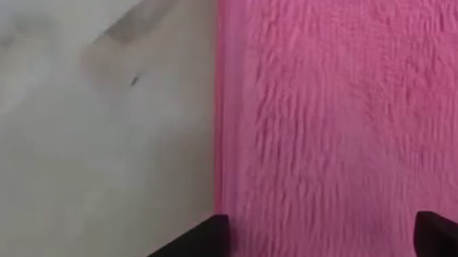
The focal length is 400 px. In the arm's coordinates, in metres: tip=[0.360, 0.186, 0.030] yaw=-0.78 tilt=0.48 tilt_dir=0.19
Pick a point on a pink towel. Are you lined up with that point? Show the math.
Pink towel: pixel (355, 61)
Going straight down, the gripper lands at: (301, 224)
Error right in the image ~ 0.019 m
Error up in the image ~ 0.054 m
Image right, in the arm's axes = (cos(yaw), sin(yaw)) = (cos(-0.78), sin(-0.78)) = (0.711, -0.703)
Image up, in the arm's axes = (-sin(yaw), cos(yaw)) = (0.703, 0.711)
Move = error right * image right + error up * image up = 0.019 * (0.711, -0.703) + 0.054 * (0.703, 0.711) = (0.051, 0.025) m
Target = tip + move = (0.360, 0.186) + (0.051, 0.025) = (0.411, 0.211) m
Distance to move = sqrt(0.051**2 + 0.025**2) = 0.057 m
Lined up (within 0.02 m)? 0.057 >= 0.02, so no
